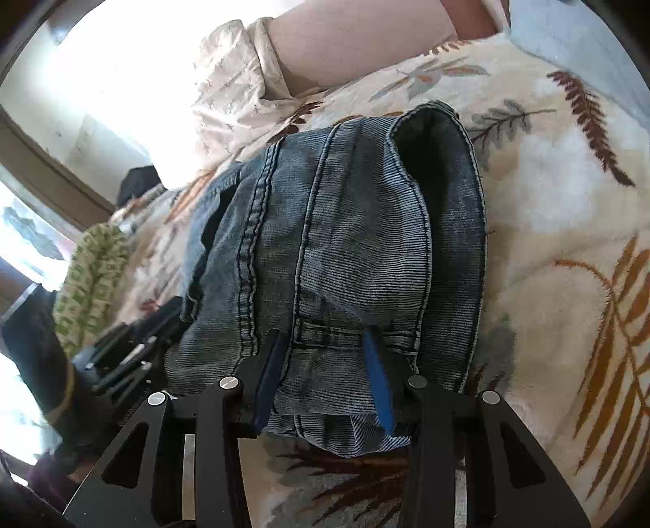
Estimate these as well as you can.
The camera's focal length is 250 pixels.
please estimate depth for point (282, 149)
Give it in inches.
I'd say 5.7in.
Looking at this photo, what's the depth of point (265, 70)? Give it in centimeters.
33.5cm or so.
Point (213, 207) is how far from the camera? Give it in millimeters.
178mm or so.
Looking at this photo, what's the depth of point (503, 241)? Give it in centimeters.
10.7cm from the camera.
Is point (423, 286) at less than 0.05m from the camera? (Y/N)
N
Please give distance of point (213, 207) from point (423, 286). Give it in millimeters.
Approximately 161mm.
